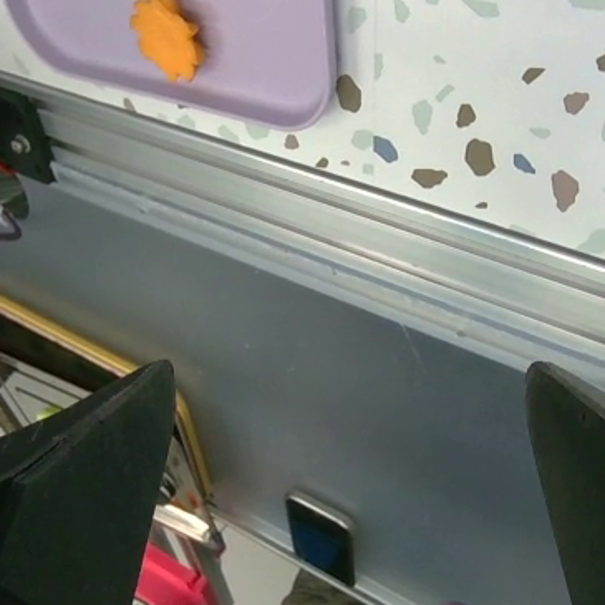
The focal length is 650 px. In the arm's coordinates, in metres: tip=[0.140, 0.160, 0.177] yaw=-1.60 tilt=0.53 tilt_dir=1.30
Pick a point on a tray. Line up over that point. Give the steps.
Tray: at (266, 19)
Going straight down, the gripper lands at: (564, 86)
Offset right in the picture: about -0.141 m
Offset up in the picture: about 0.002 m
Picture right, in the arm's axes = (cos(yaw), sin(yaw)) = (cos(-1.60), sin(-1.60)) = (-0.029, -1.000)
Picture up, in the arm's axes = (-sin(yaw), cos(yaw)) = (1.000, -0.029)
Move = offset right * picture right + offset up * picture up = -0.141 * (-0.029, -1.000) + 0.002 * (1.000, -0.029) = (0.006, 0.141) m
New position = tip + move = (0.140, 0.160) + (0.006, 0.141) = (0.146, 0.301) m
Length of the move = sqrt(0.006^2 + 0.141^2) = 0.141 m
Already lined up (within 0.02 m)? 0.141 >= 0.02, so no
